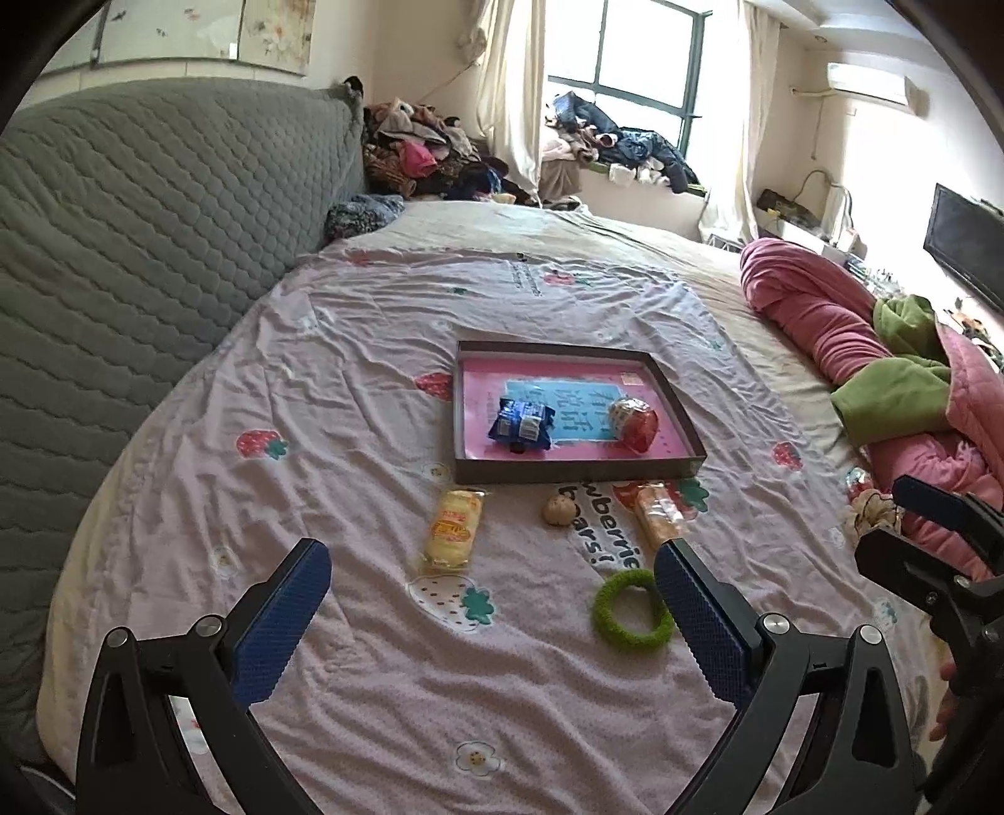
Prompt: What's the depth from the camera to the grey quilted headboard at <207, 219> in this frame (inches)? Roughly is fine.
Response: 20 in

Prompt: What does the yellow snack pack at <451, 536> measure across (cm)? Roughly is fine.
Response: 4 cm

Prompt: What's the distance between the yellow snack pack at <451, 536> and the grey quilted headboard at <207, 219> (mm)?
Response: 751 mm

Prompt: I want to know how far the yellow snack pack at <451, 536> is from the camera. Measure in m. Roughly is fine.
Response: 0.33 m

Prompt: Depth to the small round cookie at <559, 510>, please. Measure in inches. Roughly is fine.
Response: 15 in

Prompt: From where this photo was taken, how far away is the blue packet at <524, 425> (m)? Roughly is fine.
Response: 0.44 m

